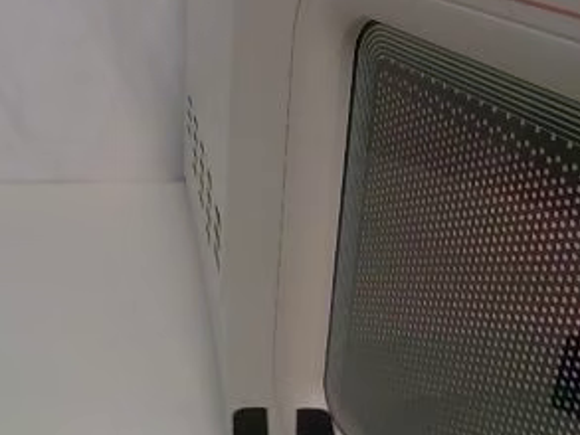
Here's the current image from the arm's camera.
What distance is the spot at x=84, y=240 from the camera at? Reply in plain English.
The camera is 0.487m from the spot at x=84, y=240.
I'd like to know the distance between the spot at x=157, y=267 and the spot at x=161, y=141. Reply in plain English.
That's roughly 0.136m.
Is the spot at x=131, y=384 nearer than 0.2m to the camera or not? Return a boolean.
False
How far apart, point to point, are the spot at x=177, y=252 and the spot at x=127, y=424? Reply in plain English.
Around 0.158m, point to point.
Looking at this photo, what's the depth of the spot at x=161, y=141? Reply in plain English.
0.565m, roughly.
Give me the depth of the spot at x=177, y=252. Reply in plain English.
Around 0.480m.
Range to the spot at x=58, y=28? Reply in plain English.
Looks like 0.515m.
